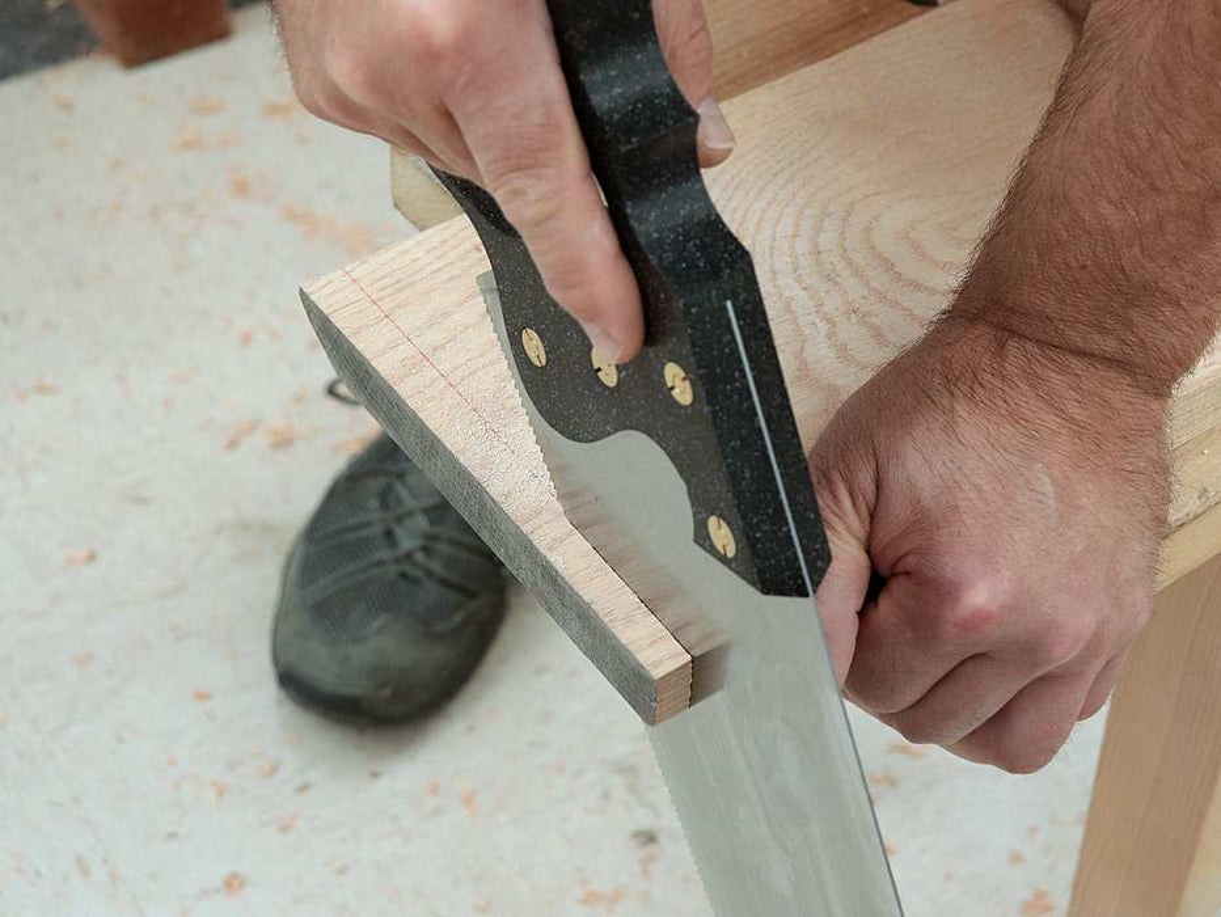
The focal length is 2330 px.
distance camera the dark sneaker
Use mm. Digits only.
1095
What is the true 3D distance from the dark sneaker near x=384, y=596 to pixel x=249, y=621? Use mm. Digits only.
92
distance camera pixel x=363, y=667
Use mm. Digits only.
1062
